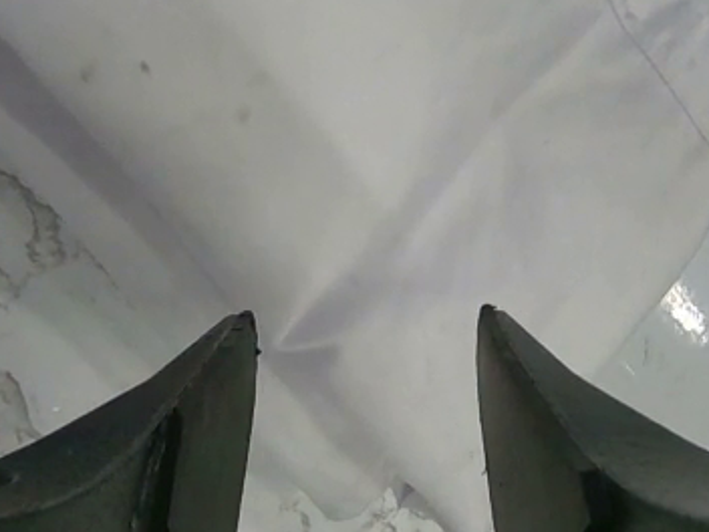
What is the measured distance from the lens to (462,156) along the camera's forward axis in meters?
0.192

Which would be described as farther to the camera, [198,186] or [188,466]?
[198,186]

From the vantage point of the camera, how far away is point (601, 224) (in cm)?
20.9

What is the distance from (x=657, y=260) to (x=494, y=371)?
112mm

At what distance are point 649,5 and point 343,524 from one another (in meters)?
0.176

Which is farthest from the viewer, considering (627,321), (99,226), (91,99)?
(627,321)

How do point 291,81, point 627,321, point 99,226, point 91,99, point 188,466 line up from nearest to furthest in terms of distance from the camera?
1. point 188,466
2. point 91,99
3. point 291,81
4. point 99,226
5. point 627,321

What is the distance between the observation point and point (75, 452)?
0.083 metres

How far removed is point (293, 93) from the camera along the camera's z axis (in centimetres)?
16.4

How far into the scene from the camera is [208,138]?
0.152 m

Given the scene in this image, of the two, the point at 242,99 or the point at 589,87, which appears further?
the point at 589,87

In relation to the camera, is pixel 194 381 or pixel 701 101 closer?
pixel 194 381

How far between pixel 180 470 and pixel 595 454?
0.148ft

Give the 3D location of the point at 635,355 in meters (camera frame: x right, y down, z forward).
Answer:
(0.108, 0.034, 0.303)

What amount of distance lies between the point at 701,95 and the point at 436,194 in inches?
3.59

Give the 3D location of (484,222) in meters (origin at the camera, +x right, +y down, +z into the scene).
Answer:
(0.032, -0.011, 0.196)

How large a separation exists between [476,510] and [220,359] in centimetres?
11.5

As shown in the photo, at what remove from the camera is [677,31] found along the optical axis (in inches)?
8.48

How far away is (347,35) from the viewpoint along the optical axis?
17.0 cm

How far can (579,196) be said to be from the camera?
20.6 cm

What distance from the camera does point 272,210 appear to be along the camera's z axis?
165 mm

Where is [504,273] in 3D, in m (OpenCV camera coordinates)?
(0.038, 0.002, 0.198)

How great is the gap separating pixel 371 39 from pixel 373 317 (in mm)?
63
